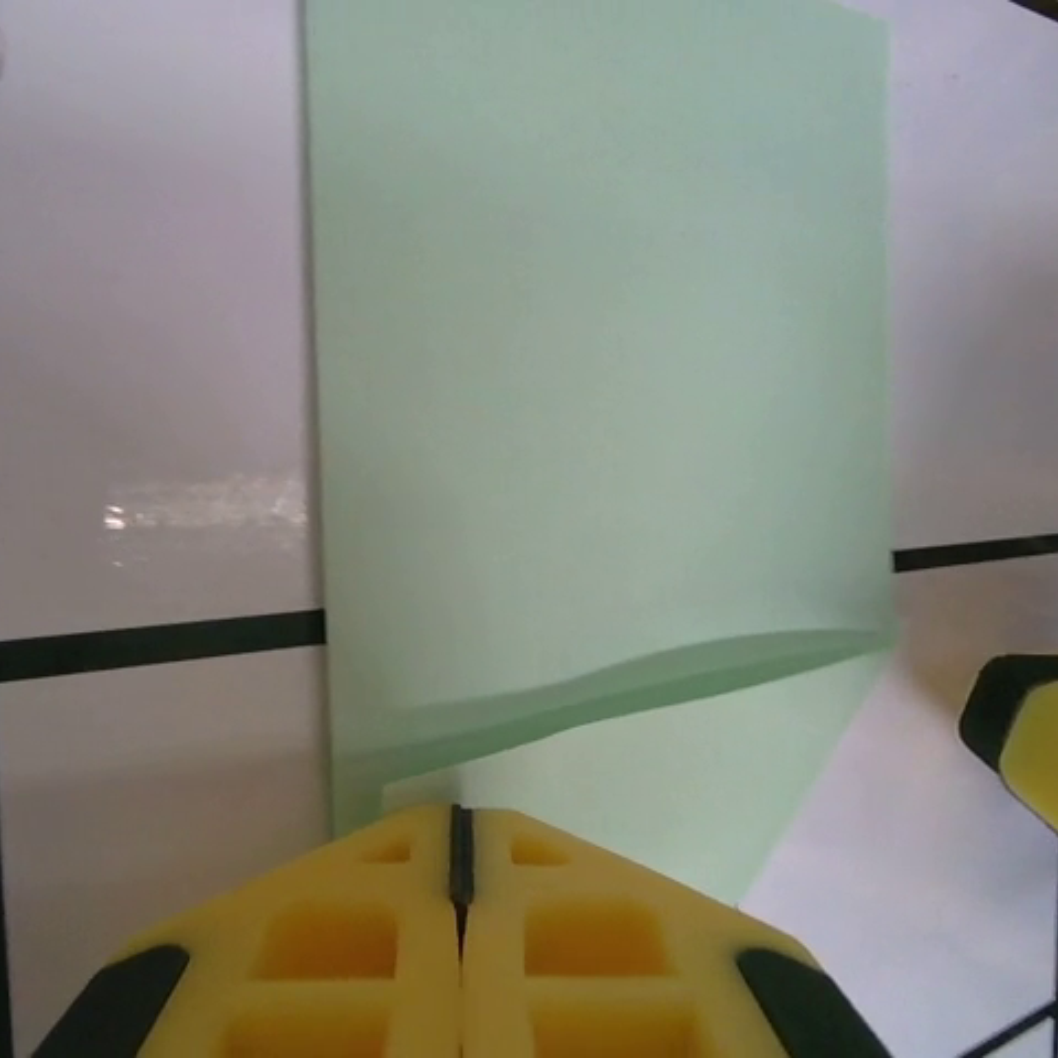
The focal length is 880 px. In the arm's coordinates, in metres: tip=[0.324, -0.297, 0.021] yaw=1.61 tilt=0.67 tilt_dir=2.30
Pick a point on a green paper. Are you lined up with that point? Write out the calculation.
Green paper: pixel (598, 219)
Going straight down, the gripper lands at: (408, 815)
Error right in the picture ~ 0.027 m
Error up in the picture ~ 0.074 m
Picture right, in the arm's axes = (cos(yaw), sin(yaw)) = (cos(1.61), sin(1.61)) = (-0.039, 0.999)
Picture up, in the arm's axes = (-sin(yaw), cos(yaw)) = (-0.999, -0.039)
Move = error right * picture right + error up * picture up = 0.027 * (-0.039, 0.999) + 0.074 * (-0.999, -0.039) = (-0.075, 0.024) m
Target = tip + move = (0.324, -0.297) + (-0.075, 0.024) = (0.249, -0.273) m
Distance to move = sqrt((-0.075)**2 + 0.024**2) = 0.079 m
Lined up (within 0.02 m)? 0.079 >= 0.02, so no
